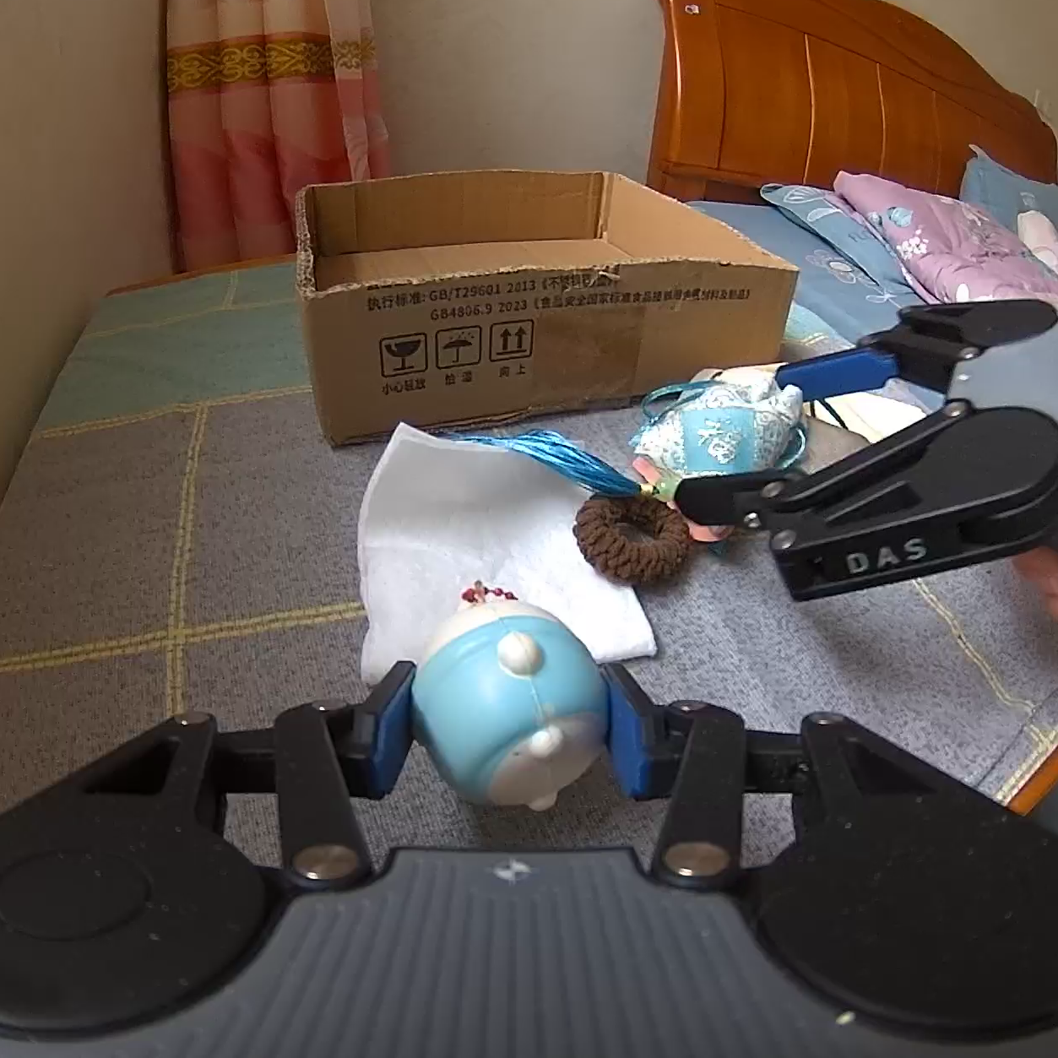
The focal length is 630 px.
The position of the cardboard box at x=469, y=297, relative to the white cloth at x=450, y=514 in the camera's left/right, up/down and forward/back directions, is 0.6 cm right, 9.1 cm up and 1.0 cm forward.
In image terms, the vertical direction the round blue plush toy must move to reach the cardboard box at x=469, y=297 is up.
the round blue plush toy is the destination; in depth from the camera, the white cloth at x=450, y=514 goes closer
